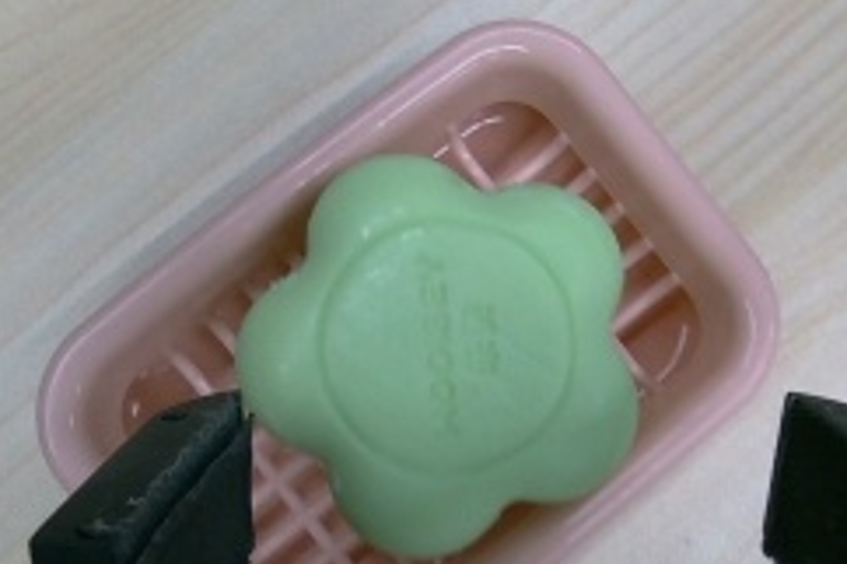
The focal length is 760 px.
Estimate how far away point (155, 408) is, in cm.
15.2
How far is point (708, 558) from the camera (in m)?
0.168
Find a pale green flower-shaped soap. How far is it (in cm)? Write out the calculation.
Pixel: (432, 366)
Opposite edges: (322, 200), (584, 492)
Size in pixels = sqrt((584 - 322)^2 + (492 - 200)^2) = 392 px
True size ≈ 6.1 cm
Depth = focal length * true size / size in pixels = 760 * 6.1 / 392 = 11.8 cm
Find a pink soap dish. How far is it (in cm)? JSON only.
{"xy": [512, 106], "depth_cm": 15.5}
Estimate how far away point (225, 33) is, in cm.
16.6
